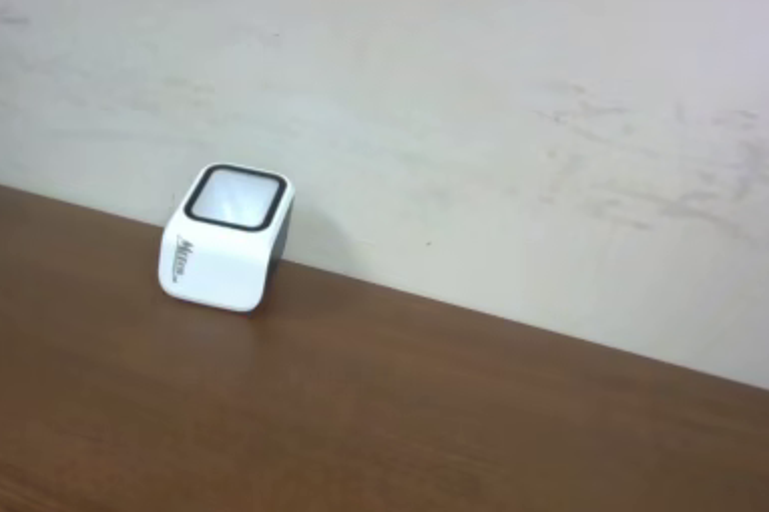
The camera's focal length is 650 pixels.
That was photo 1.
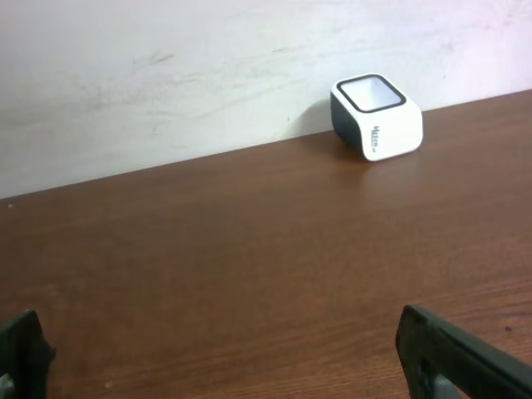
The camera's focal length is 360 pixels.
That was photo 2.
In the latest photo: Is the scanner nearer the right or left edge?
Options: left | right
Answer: right
